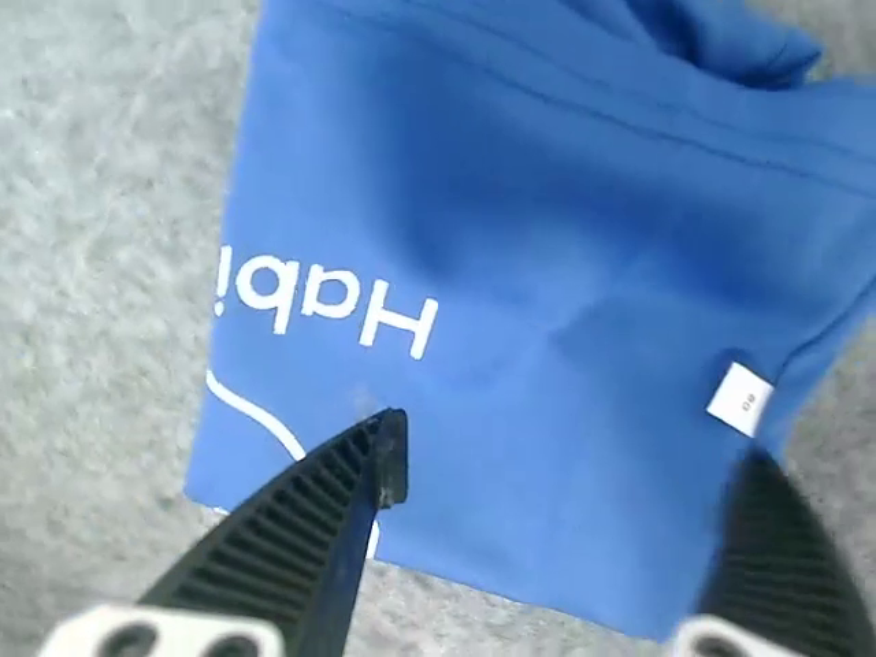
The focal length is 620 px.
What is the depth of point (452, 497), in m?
0.196
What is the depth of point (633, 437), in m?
0.184
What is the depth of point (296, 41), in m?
0.152
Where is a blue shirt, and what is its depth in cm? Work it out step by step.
Location: (548, 248)
Endpoints: (222, 241), (843, 343)
Size in pixels = √((843 − 222)² + (343 − 241)²) = 629 px
True size ≈ 17.3 cm
Distance = focal length × true size ÷ size in pixels = 620 × 17.3 ÷ 629 = 17.1 cm
